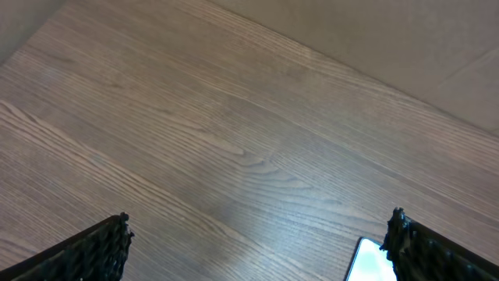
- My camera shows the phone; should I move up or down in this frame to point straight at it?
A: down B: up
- A
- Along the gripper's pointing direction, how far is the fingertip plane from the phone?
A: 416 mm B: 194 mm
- B
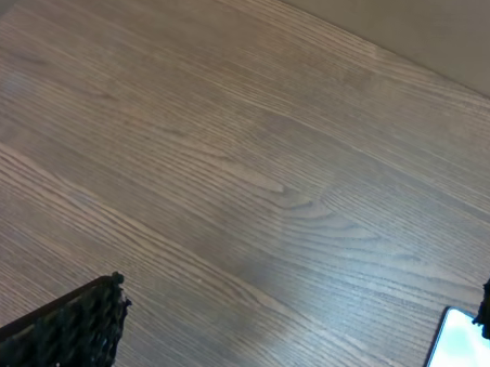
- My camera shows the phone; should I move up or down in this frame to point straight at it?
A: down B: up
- A
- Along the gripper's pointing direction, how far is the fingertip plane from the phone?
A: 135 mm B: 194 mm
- B
